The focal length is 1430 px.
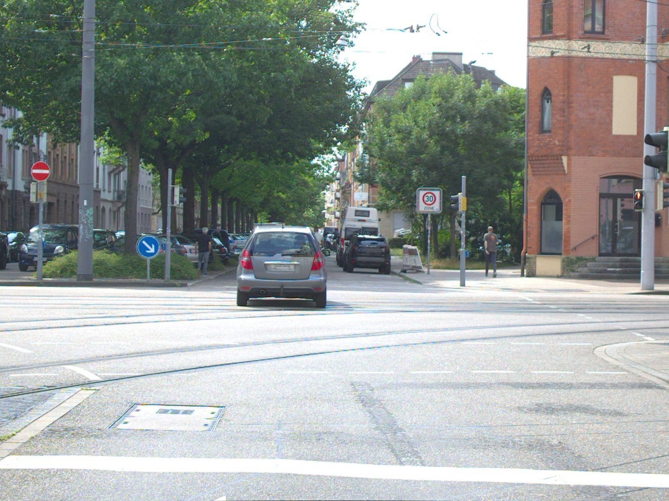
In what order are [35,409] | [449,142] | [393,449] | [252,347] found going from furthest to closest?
1. [449,142]
2. [252,347]
3. [35,409]
4. [393,449]

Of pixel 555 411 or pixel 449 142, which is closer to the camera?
pixel 555 411

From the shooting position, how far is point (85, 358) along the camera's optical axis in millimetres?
16135

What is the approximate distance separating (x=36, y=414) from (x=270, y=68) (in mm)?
44206

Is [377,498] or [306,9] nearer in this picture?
[377,498]

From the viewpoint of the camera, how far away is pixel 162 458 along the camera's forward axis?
9463 mm

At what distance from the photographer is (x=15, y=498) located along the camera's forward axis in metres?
7.86

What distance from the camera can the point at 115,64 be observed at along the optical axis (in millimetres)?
42704

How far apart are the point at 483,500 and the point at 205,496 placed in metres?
1.59

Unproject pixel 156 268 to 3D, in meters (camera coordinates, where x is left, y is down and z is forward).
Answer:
(5.72, 0.57, 45.97)

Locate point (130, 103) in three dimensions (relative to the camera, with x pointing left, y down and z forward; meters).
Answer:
(6.74, -4.81, 47.16)

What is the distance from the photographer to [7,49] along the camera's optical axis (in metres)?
44.1

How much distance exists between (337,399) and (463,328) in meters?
9.60

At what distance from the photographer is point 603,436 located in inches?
433

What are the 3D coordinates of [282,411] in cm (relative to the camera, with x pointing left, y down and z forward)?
(44, 134, 1200)

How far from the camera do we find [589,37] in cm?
4951

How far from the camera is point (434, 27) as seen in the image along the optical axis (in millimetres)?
27749

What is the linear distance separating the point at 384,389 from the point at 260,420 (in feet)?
8.60

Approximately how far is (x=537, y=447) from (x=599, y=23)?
41320 millimetres

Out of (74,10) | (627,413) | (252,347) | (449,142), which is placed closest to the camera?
(627,413)

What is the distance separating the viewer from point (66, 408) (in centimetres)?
1160

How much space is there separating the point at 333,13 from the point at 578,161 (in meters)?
12.5

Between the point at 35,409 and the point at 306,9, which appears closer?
the point at 35,409
